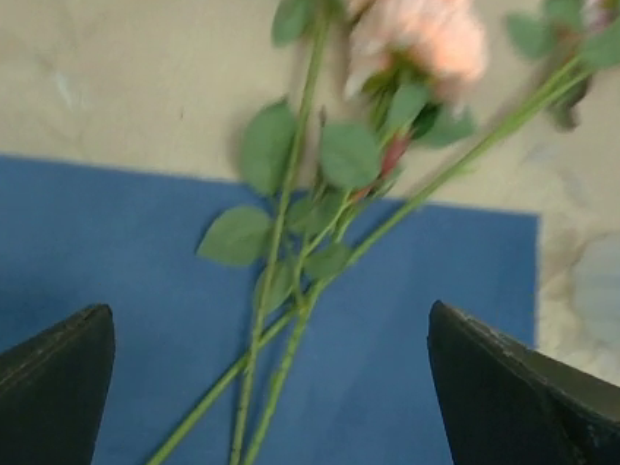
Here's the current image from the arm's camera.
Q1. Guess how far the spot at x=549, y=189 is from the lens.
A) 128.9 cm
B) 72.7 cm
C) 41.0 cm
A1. C

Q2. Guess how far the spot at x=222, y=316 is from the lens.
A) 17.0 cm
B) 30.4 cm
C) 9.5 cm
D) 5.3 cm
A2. B

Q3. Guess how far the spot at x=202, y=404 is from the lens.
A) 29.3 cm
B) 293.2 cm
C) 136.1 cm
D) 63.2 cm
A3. A

